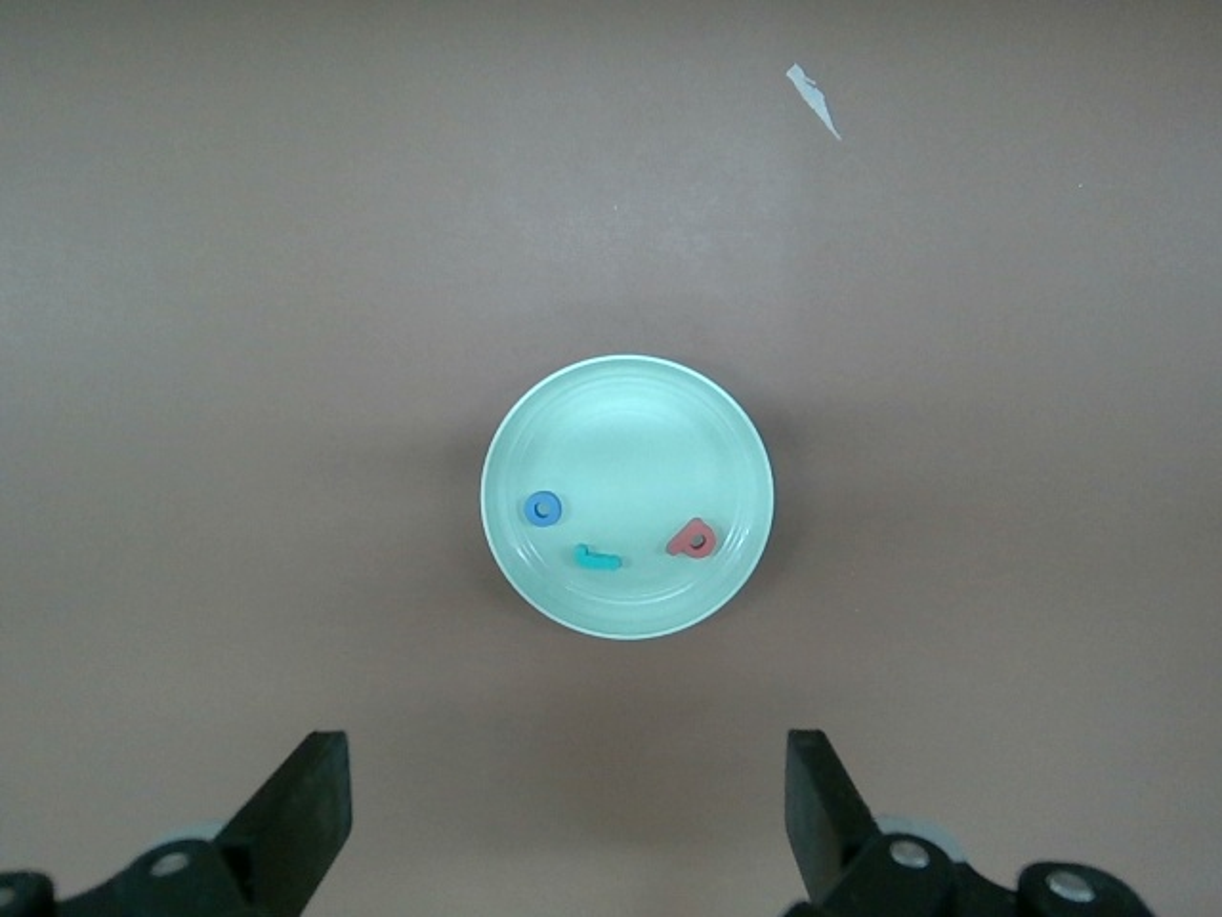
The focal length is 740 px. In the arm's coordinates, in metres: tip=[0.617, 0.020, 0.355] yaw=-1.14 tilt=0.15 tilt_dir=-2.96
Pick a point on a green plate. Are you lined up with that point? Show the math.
Green plate: pixel (642, 449)
Going straight down, the gripper lands at: (620, 438)
Error right in the picture ~ 0.016 m
Error up in the picture ~ -0.008 m
Picture right, in the arm's axes = (cos(yaw), sin(yaw)) = (cos(-1.14), sin(-1.14)) = (0.418, -0.909)
Picture up, in the arm's axes = (-sin(yaw), cos(yaw)) = (0.909, 0.418)
Move = error right * picture right + error up * picture up = 0.016 * (0.418, -0.909) + (-0.008) * (0.909, 0.418) = (-0.001, -0.018) m
New position = tip + move = (0.617, 0.020) + (-0.001, -0.018) = (0.616, 0.002) m
Distance to move = sqrt((-0.001)**2 + (-0.018)**2) = 0.018 m
Lined up (within 0.02 m)? 0.018 < 0.02, so yes
